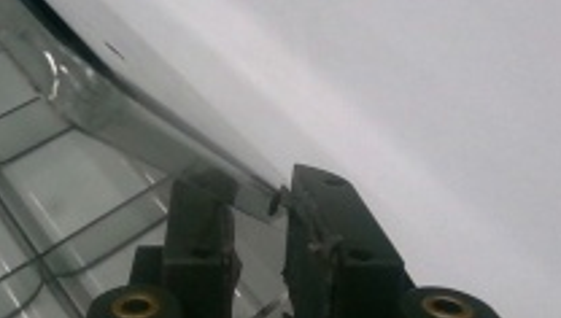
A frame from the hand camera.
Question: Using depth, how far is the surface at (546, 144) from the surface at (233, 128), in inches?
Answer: 5.2 in

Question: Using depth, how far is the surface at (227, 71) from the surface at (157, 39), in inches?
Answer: 1.5 in

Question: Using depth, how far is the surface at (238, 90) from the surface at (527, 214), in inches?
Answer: 5.0 in

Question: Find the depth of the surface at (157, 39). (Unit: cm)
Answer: 27.3 cm

